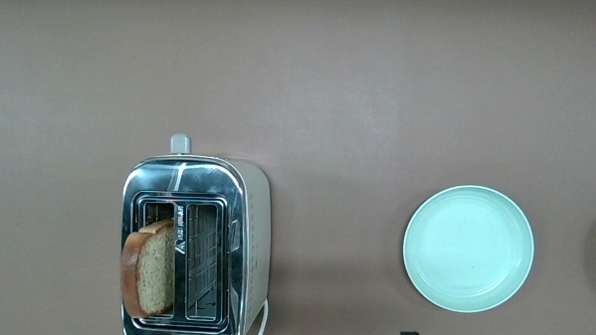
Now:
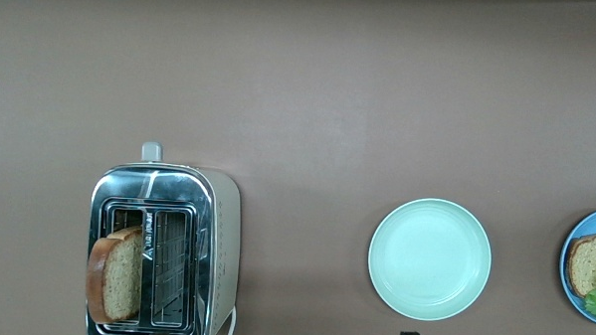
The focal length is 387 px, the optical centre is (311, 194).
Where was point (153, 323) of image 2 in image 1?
[187, 317]
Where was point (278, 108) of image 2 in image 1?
[306, 96]
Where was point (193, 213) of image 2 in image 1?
[224, 205]
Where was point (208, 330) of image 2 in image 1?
[242, 324]
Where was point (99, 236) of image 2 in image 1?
[132, 230]
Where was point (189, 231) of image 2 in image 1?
[221, 223]
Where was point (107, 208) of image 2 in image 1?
[139, 202]
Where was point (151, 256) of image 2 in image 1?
[183, 250]
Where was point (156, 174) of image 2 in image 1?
[184, 166]
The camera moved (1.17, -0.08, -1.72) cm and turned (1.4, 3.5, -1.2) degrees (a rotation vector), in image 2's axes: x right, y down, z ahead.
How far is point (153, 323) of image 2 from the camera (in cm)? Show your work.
Same point in image 1: (187, 317)
Lens distortion: small
With the camera's turn undone = (187, 317) rotated by (-1.4, -3.5, 1.2) degrees = (156, 327)
Shift in y = 327 - 323 = 4 px, too small to triangulate
Depth by eye ≈ 46.6 cm
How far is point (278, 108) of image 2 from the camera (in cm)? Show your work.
Same point in image 1: (306, 96)
Lens distortion: small
With the camera's turn undone = (306, 96) rotated by (-1.4, -3.5, 1.2) degrees = (284, 105)
Shift in x = 284 - 278 = 6 px, too small to triangulate
Depth by eye ≈ 63.7 cm
